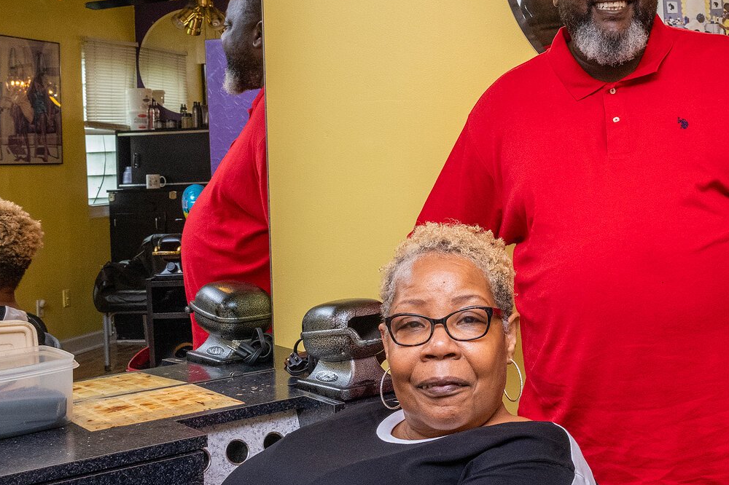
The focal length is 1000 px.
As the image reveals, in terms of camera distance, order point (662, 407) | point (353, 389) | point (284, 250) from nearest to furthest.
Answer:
1. point (662, 407)
2. point (353, 389)
3. point (284, 250)

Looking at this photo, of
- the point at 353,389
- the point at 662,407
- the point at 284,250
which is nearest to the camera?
the point at 662,407

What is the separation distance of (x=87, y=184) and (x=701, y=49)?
142cm

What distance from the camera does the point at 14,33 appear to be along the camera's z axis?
2.27m

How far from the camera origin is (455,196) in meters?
2.23

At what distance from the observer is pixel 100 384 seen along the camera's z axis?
7.84 ft

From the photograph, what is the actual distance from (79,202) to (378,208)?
79 centimetres

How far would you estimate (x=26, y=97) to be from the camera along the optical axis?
229 cm

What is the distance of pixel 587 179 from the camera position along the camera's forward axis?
1973 mm

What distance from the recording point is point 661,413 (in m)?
1.91

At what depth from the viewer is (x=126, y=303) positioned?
2.48 metres

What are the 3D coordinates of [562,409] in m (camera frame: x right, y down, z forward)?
(0.39, 0.33, 1.97)

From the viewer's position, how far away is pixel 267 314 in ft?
8.68

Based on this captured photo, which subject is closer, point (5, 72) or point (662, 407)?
point (662, 407)

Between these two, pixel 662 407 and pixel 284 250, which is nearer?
pixel 662 407

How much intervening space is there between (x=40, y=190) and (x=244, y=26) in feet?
2.24

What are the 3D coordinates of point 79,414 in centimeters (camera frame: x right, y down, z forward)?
(-62, 37, 218)

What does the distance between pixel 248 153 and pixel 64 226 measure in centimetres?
53

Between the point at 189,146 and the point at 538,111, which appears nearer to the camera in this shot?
the point at 538,111

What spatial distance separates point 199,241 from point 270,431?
1.94 ft

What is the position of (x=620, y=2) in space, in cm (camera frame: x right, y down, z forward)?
(52, -49, 204)

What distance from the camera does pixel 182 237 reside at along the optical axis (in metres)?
2.55

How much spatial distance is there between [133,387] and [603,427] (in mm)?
1095
